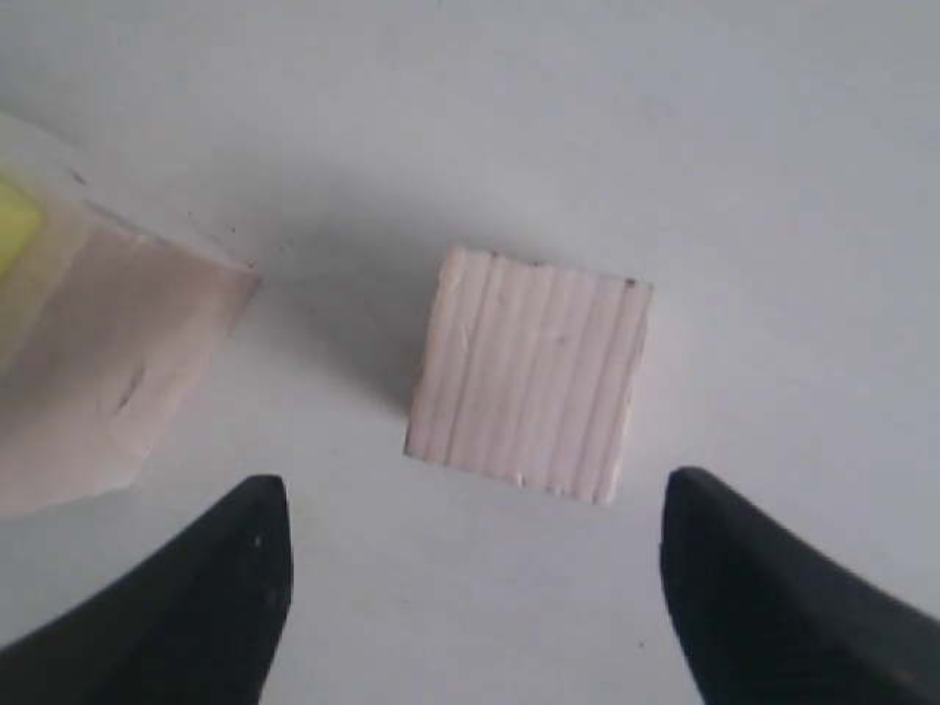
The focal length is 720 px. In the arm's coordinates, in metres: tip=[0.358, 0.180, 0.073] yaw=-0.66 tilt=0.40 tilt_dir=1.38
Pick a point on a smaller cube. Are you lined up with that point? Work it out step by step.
Smaller cube: pixel (532, 372)
Where the gripper would land: (506, 476)
Offset right in the picture ≈ 0.006 m
Offset up in the picture ≈ 0.023 m
Picture right, in the arm's axes = (cos(yaw), sin(yaw)) = (cos(-0.66), sin(-0.66)) = (0.790, -0.613)
Picture up, in the arm's axes = (-sin(yaw), cos(yaw)) = (0.613, 0.790)
Move = offset right × picture right + offset up × picture up = 0.006 × (0.790, -0.613) + 0.023 × (0.613, 0.790) = (0.019, 0.014) m
Goal = tip + move = (0.358, 0.180) + (0.019, 0.014) = (0.377, 0.194) m
Length of the move = √(0.019² + 0.014²) = 0.024 m
Lined up (within 0.02 m)? 0.024 ≥ 0.02, so no
